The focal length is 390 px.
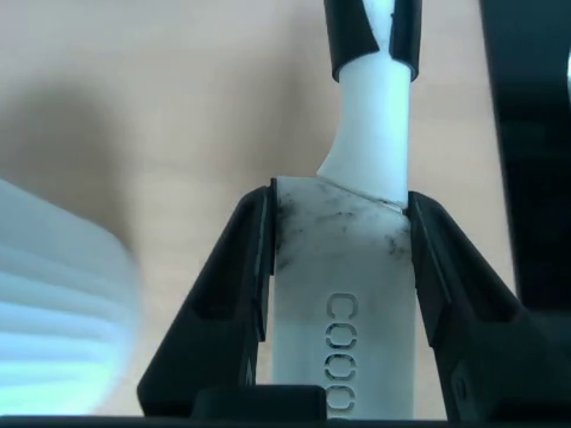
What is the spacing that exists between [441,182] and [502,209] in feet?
0.19

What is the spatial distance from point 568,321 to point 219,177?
0.33 meters

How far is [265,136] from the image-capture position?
0.39 metres

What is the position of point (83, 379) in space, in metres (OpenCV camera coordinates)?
(-0.135, 0.112, 0.268)

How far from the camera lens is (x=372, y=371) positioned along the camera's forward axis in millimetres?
118

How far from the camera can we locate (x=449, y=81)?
1.308 ft

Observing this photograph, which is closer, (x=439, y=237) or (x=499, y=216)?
(x=439, y=237)

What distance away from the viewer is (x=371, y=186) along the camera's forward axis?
0.13 meters

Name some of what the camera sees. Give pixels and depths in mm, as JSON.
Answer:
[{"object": "knife", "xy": [342, 296], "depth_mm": 121}]

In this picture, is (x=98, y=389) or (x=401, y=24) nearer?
(x=401, y=24)

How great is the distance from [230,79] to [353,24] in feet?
1.03

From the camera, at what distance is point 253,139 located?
39.1cm

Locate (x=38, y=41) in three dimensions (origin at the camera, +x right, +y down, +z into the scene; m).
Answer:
(-0.290, -0.205, 0.472)

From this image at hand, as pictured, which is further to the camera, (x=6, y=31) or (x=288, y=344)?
(x=6, y=31)

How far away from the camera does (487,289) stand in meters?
0.09

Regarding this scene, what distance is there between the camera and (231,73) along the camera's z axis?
1.396 feet

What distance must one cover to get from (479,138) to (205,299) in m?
0.36

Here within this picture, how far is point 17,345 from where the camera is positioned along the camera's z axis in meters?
0.21
